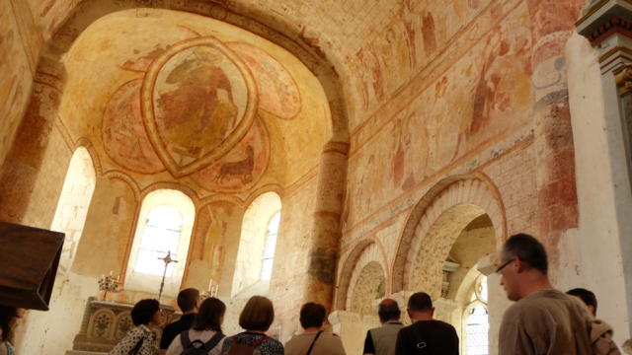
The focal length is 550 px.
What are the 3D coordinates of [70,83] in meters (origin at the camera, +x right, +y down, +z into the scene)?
(-6.16, -2.37, 13.93)

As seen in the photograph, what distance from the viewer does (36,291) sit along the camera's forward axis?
3.99m

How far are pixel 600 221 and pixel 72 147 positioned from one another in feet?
43.1

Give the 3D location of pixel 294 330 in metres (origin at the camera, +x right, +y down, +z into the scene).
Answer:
(-0.51, 3.65, 13.20)

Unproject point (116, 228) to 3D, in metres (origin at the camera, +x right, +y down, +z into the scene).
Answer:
(-5.81, 1.48, 16.11)

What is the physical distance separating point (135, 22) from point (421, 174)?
8.45 m

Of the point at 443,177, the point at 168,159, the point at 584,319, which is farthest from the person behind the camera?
the point at 168,159

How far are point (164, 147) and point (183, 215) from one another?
7.36 ft

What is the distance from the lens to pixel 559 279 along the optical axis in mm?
5914

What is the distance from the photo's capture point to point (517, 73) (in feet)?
26.2

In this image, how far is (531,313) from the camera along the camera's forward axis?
2.01 meters

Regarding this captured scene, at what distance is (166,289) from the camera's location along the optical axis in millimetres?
16391

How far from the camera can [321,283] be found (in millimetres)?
12633

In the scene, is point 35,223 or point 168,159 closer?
point 35,223

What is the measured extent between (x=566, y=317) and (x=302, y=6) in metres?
12.6

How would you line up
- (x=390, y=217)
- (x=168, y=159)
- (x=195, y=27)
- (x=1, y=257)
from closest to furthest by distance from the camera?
1. (x=1, y=257)
2. (x=390, y=217)
3. (x=195, y=27)
4. (x=168, y=159)

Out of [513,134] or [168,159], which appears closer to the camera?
[513,134]

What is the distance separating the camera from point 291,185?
16812mm

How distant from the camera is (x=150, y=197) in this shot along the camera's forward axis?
56.3ft

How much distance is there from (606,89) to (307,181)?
10767 millimetres

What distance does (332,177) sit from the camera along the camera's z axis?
13.7 m

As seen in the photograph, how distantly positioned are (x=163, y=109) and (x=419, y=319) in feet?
48.5
